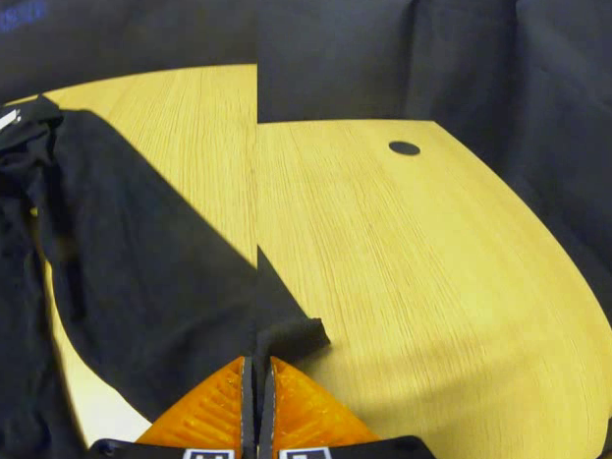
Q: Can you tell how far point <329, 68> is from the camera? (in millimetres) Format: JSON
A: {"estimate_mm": 585}
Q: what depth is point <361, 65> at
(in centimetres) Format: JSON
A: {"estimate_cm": 58.7}
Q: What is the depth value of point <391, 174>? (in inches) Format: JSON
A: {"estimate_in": 16.9}
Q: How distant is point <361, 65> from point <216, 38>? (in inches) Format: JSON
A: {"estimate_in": 11.6}
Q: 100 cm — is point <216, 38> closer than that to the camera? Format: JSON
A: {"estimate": true}
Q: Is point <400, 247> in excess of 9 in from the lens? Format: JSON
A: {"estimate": true}
